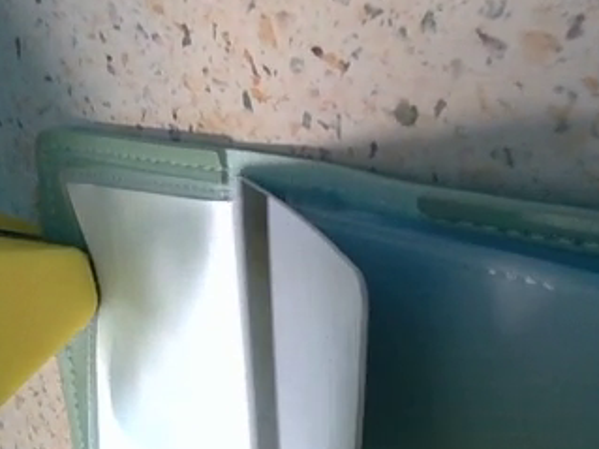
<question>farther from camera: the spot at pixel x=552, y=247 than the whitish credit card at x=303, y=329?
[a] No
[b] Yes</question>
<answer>[a]</answer>
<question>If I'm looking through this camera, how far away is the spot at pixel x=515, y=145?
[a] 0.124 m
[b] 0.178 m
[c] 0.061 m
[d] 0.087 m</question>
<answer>[d]</answer>
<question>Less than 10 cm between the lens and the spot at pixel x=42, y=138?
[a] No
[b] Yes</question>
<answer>[a]</answer>
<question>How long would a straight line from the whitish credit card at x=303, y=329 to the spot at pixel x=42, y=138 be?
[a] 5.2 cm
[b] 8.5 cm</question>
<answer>[b]</answer>
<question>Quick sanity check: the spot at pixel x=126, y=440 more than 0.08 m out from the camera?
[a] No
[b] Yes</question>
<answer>[b]</answer>
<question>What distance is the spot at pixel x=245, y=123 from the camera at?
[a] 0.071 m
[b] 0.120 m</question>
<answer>[b]</answer>
